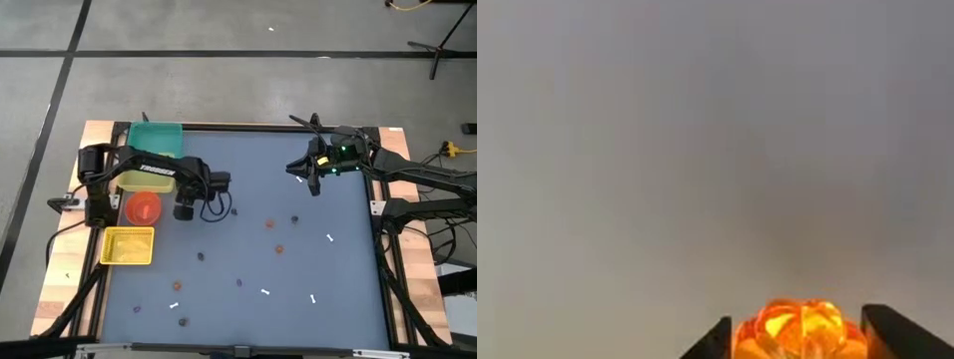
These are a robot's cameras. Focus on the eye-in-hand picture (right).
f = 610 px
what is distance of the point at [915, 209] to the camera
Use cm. 10.4
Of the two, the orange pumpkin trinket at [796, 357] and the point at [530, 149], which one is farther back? point at [530, 149]
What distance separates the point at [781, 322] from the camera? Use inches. 3.8
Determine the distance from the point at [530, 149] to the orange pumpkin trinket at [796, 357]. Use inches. 2.4
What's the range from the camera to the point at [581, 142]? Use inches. 4.4
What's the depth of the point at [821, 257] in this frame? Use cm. 11.5
